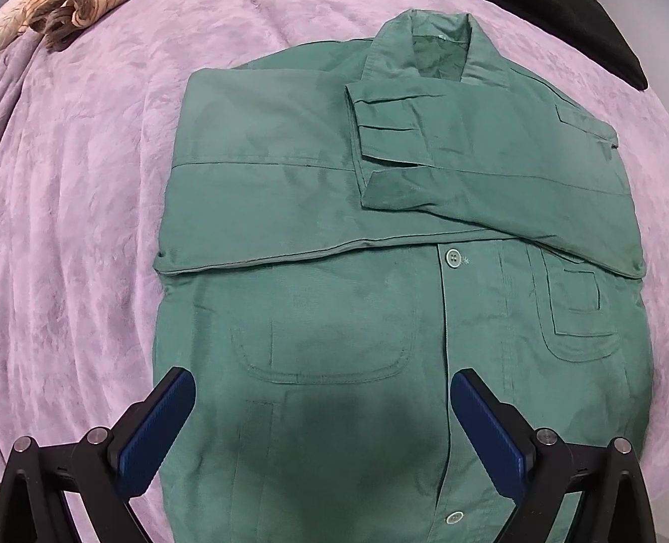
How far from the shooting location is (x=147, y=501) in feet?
0.578

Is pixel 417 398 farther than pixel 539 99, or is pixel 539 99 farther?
pixel 539 99

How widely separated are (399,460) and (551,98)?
416 mm

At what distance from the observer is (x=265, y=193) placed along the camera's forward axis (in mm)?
236

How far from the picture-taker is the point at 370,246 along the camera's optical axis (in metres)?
0.231

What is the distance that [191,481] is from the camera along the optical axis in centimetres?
17.6

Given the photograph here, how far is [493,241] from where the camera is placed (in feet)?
0.777

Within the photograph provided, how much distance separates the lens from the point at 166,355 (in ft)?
0.673

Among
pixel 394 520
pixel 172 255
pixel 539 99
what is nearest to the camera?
pixel 394 520

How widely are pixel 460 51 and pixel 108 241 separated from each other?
16.61 inches

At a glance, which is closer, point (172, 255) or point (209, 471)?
point (209, 471)

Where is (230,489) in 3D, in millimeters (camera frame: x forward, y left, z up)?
(178, 76, -160)

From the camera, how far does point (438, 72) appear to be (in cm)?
27.1

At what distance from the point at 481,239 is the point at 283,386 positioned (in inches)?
7.56

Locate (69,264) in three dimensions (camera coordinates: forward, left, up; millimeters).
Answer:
(233, 271, 9)

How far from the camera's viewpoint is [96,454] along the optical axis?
0.051 metres

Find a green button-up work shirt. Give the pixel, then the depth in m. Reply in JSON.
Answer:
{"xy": [370, 250], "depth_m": 0.231}

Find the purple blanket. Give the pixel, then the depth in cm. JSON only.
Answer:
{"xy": [58, 219], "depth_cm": 24.4}

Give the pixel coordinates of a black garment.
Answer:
(554,8)

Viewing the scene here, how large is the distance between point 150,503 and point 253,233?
0.828 ft
